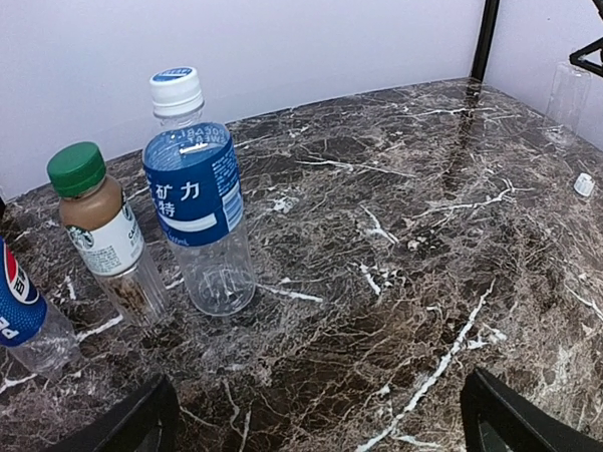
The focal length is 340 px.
<question>If the Pepsi bottle at [20, 307] tows the blue-labelled bottle at [193, 196] behind it, which way is the pair heading in the image, right or left?</question>
<answer>left</answer>
<question>In the camera image, with column numbers increasing rightward, does the short brown bottle at [103, 240] have a larger or smaller column number than the gripper?</question>
<answer>smaller</answer>
<question>To swap the blue-topped cap at [176, 88] and the green cap at [76, 167], which way should someone at the camera slide the blue-topped cap at [176, 88], left or right?</question>
<answer>left</answer>
<question>Say someone nudges the blue-labelled bottle at [193, 196] straight away from the middle of the picture. Would it slide left or right?</question>
<answer>left</answer>
<question>If this photo were turned upside down, which would then appear higher in it: the Pepsi bottle at [20, 307] or the blue-labelled bottle at [193, 196]?</question>
<answer>the Pepsi bottle</answer>
<question>Would the horizontal pixel coordinate of the centre be larger than that of the green cap at [76, 167]?</question>
<answer>yes</answer>
